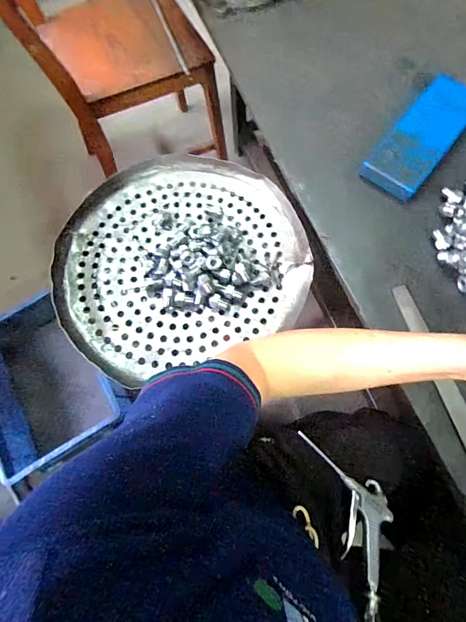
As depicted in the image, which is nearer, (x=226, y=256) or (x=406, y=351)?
(x=406, y=351)

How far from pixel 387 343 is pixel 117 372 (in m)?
0.365

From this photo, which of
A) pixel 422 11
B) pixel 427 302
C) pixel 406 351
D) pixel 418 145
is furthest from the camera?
pixel 422 11

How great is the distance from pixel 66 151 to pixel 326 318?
1360 mm

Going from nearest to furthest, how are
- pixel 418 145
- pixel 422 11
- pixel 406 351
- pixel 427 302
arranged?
pixel 406 351, pixel 427 302, pixel 418 145, pixel 422 11

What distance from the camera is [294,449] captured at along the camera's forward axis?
56.3 cm

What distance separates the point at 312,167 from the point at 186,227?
0.744 ft

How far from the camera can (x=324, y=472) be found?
55.6cm

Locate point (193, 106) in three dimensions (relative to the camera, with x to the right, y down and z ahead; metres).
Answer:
(-0.162, -0.836, 1.394)

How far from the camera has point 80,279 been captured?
563 mm

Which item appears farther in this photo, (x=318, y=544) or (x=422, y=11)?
(x=422, y=11)

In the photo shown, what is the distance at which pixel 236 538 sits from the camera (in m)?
0.464

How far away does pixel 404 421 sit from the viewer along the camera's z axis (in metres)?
0.593

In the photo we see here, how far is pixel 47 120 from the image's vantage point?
130.0 centimetres

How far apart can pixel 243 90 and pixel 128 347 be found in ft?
1.903

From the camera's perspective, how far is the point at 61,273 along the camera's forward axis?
22.47 inches

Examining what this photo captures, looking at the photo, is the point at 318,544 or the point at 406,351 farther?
the point at 318,544

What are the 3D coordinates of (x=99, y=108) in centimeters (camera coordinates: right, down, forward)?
(-34.9, -53.0, 90.6)

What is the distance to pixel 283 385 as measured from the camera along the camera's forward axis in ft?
1.087

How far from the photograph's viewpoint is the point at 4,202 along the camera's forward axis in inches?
46.11

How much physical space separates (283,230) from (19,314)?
816 mm

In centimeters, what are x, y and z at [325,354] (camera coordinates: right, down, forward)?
(8.7, 3.9, 33.5)

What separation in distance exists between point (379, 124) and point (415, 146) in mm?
72
